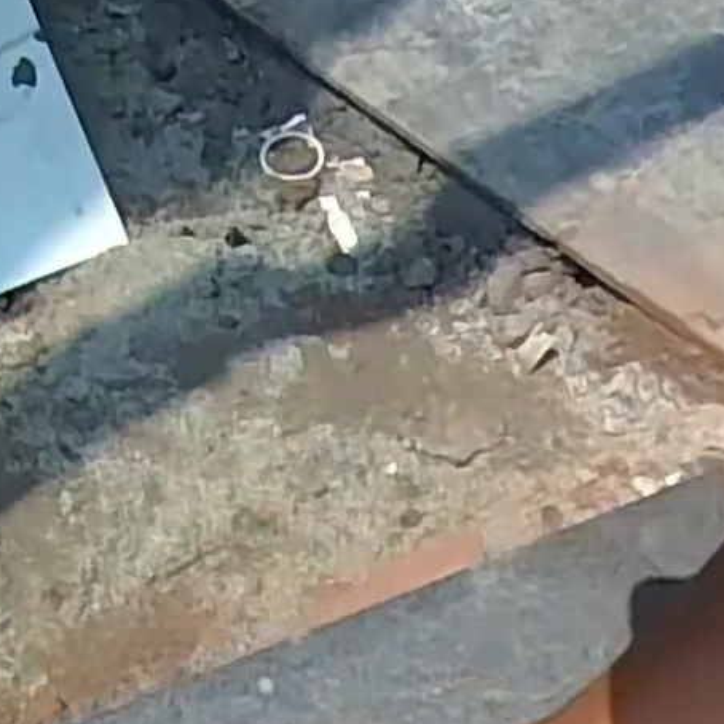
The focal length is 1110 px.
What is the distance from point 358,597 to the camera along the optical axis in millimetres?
542

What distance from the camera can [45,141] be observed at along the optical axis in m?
0.638

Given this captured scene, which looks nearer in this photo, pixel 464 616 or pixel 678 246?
pixel 464 616

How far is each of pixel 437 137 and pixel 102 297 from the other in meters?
0.232

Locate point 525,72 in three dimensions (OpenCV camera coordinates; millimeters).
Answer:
(106, -189, 724)

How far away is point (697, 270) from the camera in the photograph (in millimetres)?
628

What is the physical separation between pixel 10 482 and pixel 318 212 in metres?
0.262

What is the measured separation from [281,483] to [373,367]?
86mm

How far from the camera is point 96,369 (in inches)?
22.74

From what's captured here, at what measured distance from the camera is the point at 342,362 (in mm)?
600

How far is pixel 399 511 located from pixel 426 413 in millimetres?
56

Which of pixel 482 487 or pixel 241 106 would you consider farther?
pixel 241 106

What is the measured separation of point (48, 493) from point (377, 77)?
337mm

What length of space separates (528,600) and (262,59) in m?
0.435

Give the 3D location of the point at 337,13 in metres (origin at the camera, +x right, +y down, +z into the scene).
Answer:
(-0.017, -0.240, 0.753)

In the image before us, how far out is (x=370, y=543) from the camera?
0.551m

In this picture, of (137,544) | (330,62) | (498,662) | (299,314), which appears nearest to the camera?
(498,662)

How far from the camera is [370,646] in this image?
0.452 meters

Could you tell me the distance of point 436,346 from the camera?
0.640m

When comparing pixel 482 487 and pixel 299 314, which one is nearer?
pixel 482 487

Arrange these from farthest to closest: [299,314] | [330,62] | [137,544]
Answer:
[330,62] > [299,314] > [137,544]

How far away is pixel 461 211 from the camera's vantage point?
0.686m

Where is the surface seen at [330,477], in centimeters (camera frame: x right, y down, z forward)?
(-1.6, 5.8, 56.4)
